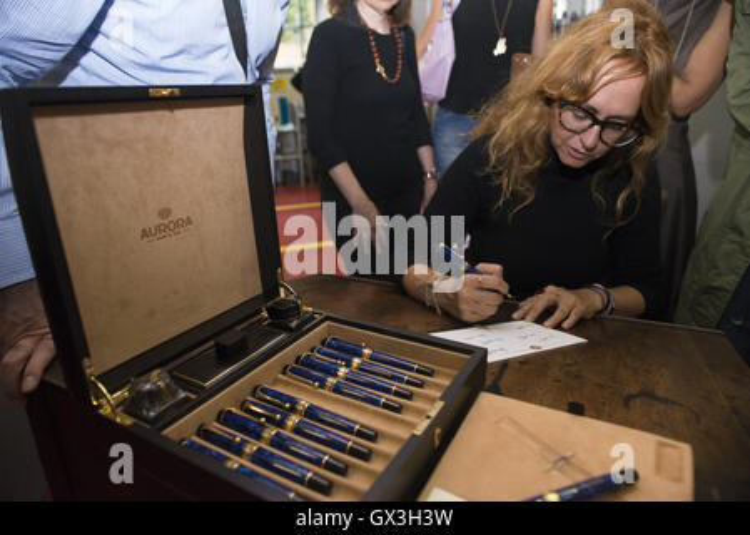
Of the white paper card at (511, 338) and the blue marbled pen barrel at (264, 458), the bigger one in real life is the white paper card.
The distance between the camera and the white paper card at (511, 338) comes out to 31 inches.
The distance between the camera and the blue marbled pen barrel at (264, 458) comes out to 21 inches.
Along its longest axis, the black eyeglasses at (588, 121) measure 5 inches.
